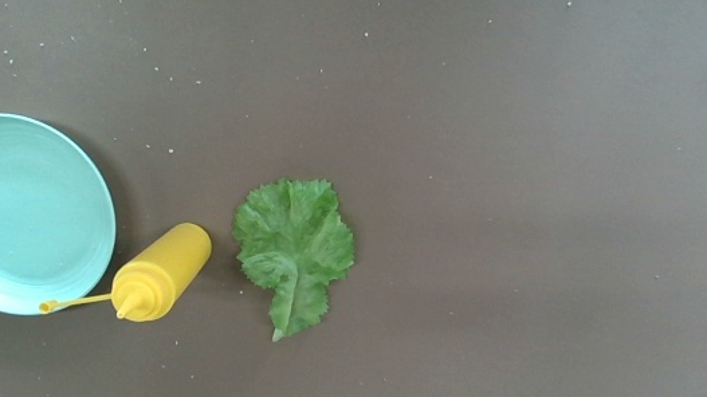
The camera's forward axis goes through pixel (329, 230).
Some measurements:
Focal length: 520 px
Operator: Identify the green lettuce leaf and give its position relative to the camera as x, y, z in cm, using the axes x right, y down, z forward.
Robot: (-3.7, 0.4, 51.2)
